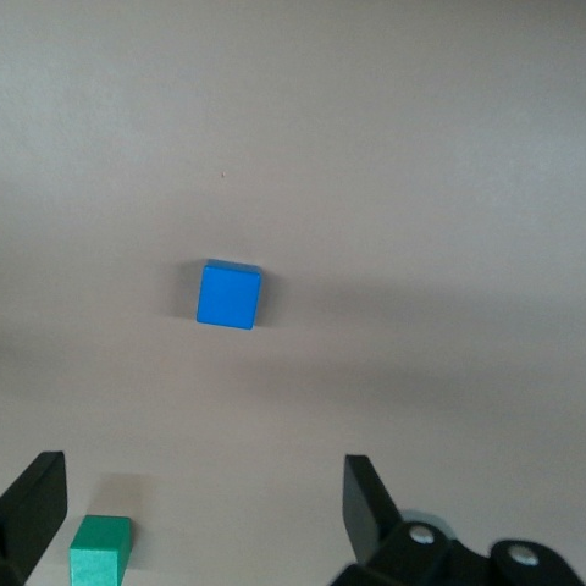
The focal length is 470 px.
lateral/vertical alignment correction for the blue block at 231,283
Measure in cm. The alignment correction needed for the blue block at 231,283 in the tool frame is 0 centimetres right and 4 centimetres up.
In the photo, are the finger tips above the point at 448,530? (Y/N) Y.
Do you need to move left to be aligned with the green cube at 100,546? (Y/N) Y
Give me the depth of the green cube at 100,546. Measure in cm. In camera coordinates, the green cube at 100,546 has a depth of 46 centimetres.
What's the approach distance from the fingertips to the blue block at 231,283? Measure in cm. The axial distance from the jaws to the blue block at 231,283 is 24 centimetres.
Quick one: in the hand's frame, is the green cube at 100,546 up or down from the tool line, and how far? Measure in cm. Looking through the wrist camera, the vertical separation between the gripper's forward line and the green cube at 100,546 is 22 centimetres down.
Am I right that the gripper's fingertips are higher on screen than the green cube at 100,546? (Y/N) Y.
